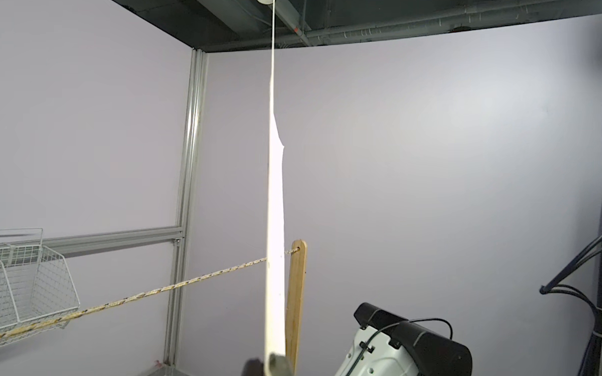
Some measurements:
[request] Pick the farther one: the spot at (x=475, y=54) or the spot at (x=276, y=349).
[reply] the spot at (x=475, y=54)
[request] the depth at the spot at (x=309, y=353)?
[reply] 35.0 inches
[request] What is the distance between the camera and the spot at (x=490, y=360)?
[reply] 29.9 inches
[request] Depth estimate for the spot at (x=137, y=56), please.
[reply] 33.2 inches
